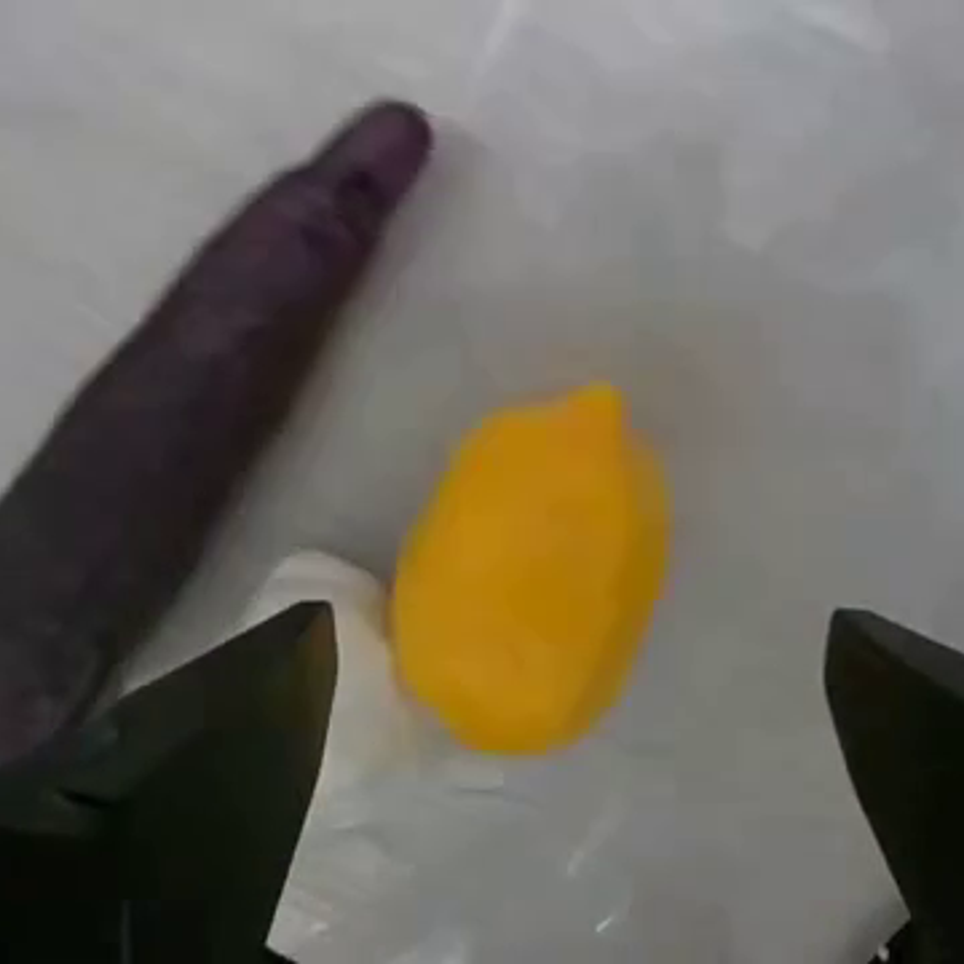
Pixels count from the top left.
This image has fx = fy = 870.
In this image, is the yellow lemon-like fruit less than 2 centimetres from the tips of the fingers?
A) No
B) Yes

A

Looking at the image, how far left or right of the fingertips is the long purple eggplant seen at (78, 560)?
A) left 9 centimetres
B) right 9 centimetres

A

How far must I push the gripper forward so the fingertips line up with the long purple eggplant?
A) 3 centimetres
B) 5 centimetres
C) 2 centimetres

B

